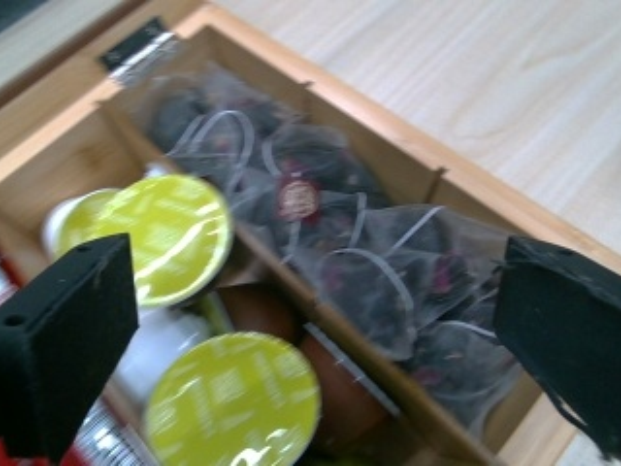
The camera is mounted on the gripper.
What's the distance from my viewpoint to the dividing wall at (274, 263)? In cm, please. Approximately 15.1 cm
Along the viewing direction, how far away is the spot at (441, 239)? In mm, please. Approximately 171 mm
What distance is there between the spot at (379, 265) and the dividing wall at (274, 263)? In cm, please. Approximately 4.3 cm
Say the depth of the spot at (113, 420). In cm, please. Approximately 13.1 cm
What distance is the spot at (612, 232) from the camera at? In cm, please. Approximately 22.8 cm
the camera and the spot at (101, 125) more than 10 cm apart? Yep
